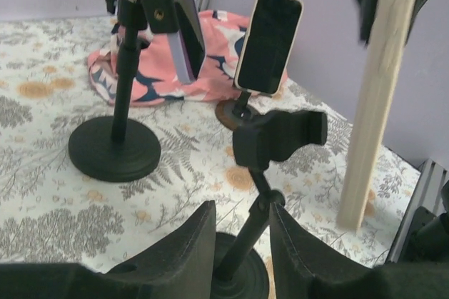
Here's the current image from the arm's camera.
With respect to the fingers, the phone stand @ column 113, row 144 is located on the left.
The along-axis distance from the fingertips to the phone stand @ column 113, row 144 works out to 0.19 metres.
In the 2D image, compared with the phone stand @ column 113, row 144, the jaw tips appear lower.
